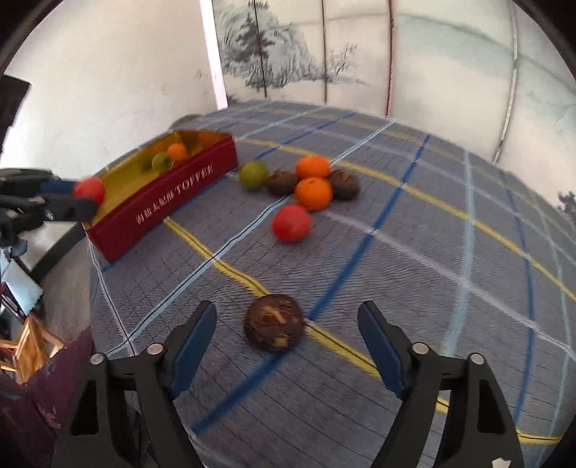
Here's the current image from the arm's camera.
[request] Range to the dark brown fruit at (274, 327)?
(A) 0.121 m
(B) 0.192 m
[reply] A
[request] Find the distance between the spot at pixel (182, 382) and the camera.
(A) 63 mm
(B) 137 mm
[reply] A
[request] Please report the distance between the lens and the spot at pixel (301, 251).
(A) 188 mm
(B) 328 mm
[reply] A
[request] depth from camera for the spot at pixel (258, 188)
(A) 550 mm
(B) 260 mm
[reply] B
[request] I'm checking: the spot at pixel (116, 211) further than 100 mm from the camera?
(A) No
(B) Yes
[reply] B
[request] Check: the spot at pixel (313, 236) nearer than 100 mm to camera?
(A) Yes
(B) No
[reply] B
